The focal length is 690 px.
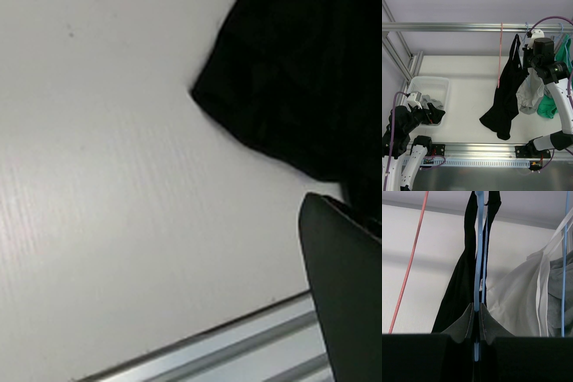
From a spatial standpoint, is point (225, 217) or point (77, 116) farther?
point (225, 217)

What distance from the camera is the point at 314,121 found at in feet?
1.66

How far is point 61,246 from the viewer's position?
404mm

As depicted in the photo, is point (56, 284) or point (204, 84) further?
point (204, 84)

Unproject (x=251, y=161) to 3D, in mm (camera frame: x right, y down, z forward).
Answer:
(41, -22, 489)

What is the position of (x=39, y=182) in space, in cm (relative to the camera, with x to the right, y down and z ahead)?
(-9.0, -0.5, 40.1)

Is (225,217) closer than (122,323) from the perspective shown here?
No

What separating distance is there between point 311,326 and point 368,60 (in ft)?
0.68

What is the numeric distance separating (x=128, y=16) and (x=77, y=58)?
0.05 meters

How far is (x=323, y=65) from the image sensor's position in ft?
1.68

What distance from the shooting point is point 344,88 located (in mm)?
522

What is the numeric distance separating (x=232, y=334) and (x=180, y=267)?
0.06 meters

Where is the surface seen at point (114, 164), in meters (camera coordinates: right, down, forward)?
(-0.049, -0.017, 0.429)

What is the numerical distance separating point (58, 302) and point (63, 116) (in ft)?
0.37

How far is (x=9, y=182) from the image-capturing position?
390 millimetres

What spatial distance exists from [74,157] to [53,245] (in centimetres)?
5.5

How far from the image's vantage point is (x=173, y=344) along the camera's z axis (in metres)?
0.44

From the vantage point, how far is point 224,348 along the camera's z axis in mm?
455

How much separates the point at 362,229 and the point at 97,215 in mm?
309

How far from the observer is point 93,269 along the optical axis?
41.4 cm

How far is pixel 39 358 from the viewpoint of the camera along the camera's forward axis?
0.39m
